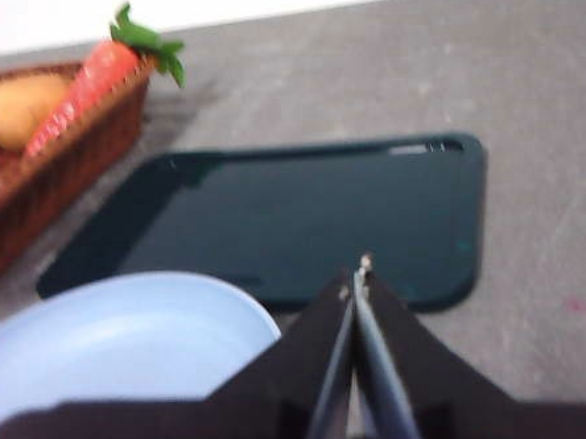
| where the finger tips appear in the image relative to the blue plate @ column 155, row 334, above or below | above |
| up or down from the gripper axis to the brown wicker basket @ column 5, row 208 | down |
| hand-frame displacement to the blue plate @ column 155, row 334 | 0.106m to the left, 0.124m down, 0.150m forward |
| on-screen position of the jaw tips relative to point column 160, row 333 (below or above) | above |
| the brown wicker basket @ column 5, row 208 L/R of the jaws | left |
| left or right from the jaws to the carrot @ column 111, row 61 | left |
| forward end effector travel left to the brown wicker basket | 0.225m |
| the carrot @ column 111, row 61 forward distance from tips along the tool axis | 0.372m |
